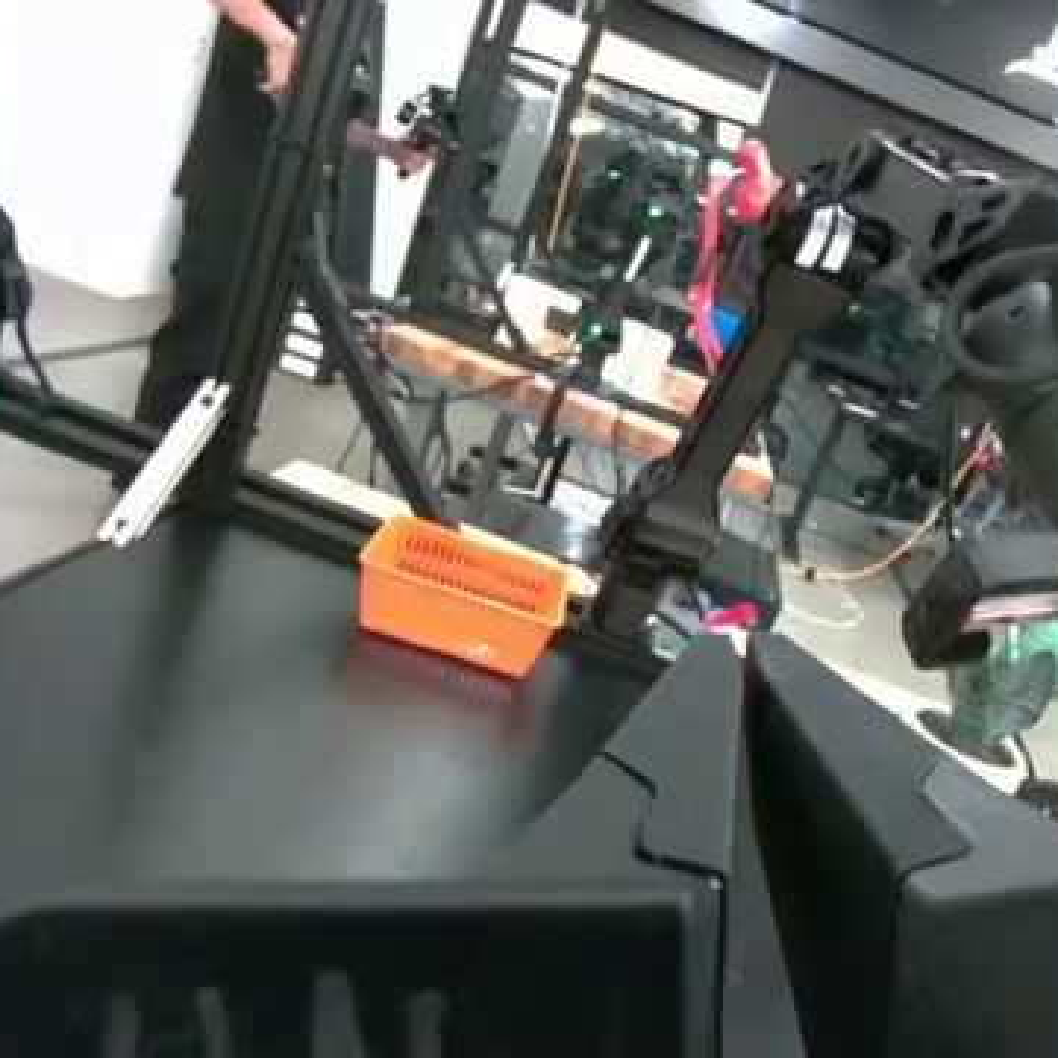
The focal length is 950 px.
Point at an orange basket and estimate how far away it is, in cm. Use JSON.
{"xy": [462, 598], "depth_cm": 68.4}
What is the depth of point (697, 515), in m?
0.779
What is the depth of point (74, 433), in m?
0.778
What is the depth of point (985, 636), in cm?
31.0
